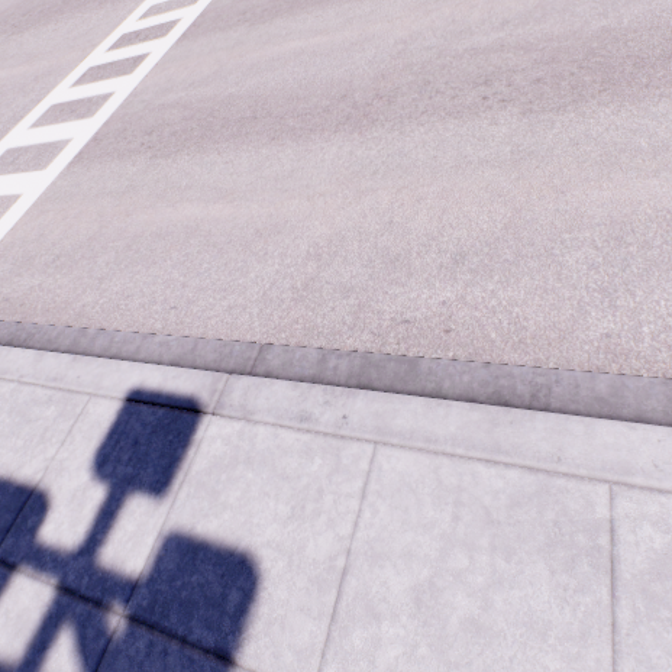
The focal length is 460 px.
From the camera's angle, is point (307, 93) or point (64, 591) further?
point (307, 93)

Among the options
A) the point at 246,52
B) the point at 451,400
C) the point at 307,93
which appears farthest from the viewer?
the point at 246,52

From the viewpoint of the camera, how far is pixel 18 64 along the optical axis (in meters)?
12.3

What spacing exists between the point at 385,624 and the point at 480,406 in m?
1.23

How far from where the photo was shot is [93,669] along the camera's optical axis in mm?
2697

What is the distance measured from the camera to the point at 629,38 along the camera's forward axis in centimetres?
456

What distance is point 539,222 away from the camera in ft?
12.0

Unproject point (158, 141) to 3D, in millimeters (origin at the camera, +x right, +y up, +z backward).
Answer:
(-2623, 2907, -6852)

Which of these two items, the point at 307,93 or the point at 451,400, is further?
the point at 307,93

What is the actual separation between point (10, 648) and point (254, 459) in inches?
70.2

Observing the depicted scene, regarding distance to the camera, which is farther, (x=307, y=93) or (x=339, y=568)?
(x=307, y=93)

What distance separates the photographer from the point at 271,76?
6.84 m

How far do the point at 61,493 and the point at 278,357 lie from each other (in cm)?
182

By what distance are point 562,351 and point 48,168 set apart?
27.0 ft

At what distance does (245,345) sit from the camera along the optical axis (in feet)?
12.8

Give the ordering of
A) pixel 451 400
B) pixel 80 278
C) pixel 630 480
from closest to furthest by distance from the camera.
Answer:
pixel 630 480 < pixel 451 400 < pixel 80 278

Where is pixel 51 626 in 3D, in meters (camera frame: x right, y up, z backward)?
(-1.70, -1.74, -2.92)

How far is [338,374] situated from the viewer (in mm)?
3443

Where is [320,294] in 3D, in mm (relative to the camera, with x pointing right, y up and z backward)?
(-125, 368, -4041)

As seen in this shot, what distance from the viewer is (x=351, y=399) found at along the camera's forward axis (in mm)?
3039

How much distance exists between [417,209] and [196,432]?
8.83 feet

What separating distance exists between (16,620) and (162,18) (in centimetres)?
1188

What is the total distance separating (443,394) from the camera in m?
3.07
